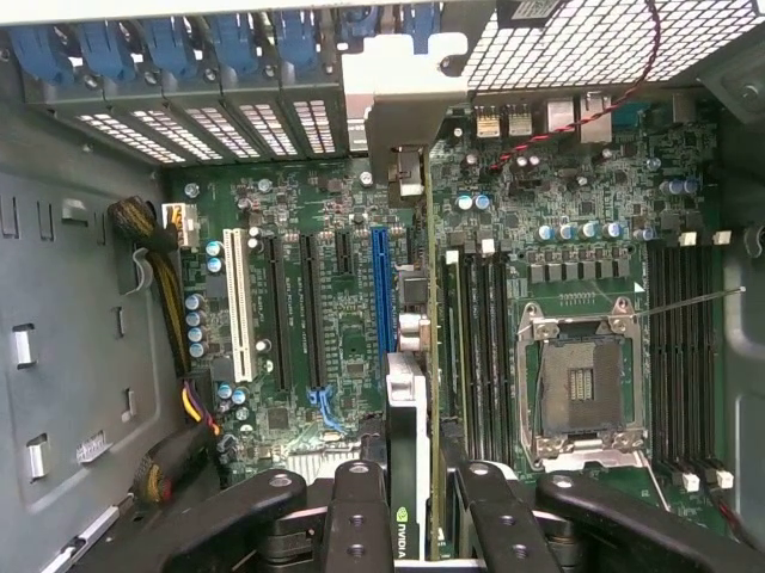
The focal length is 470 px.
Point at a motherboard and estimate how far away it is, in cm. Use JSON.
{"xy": [301, 271], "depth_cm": 27.3}
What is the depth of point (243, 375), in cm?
26.3
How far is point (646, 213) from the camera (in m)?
0.280
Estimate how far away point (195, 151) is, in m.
0.238
